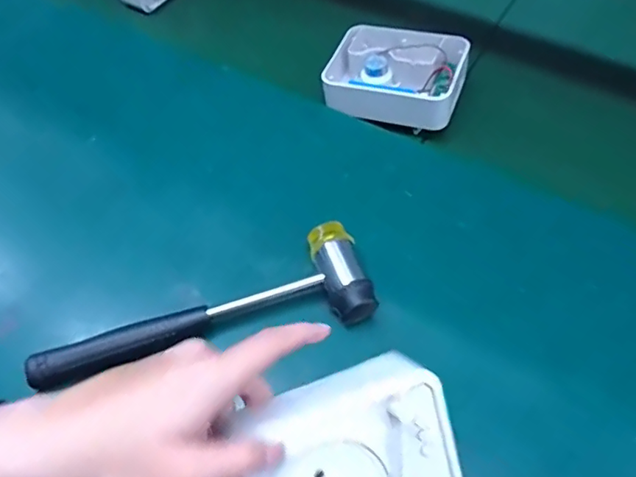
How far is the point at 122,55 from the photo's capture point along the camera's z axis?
592 mm

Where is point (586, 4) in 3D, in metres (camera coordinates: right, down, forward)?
(0.345, -0.301, 0.700)

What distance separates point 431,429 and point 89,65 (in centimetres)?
50.9

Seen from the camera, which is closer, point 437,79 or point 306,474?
point 306,474

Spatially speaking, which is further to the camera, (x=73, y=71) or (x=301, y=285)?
(x=73, y=71)

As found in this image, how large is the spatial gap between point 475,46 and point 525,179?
6.90 inches

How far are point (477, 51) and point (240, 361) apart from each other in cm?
47.9

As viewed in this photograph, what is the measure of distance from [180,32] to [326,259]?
1.198 ft

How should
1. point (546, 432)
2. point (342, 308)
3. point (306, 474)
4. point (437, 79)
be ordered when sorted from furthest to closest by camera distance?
point (437, 79)
point (546, 432)
point (342, 308)
point (306, 474)

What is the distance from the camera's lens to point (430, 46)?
1.773 ft

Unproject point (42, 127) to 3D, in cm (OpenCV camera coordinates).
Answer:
(-28.3, -11.4, 55.9)

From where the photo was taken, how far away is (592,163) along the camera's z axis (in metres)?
0.54

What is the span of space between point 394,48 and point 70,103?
33.8 cm

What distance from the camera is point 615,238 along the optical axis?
19.70 inches

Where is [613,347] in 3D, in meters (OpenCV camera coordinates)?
(0.250, 0.092, 0.461)

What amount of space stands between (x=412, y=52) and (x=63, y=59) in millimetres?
375

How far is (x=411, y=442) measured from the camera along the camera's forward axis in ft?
1.01

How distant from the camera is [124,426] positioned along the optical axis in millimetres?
253

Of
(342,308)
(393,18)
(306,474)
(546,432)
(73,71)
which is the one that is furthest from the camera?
(393,18)

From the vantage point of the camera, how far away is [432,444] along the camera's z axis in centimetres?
31.2

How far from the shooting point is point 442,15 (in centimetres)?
65.3

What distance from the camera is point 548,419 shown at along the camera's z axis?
47.0 cm
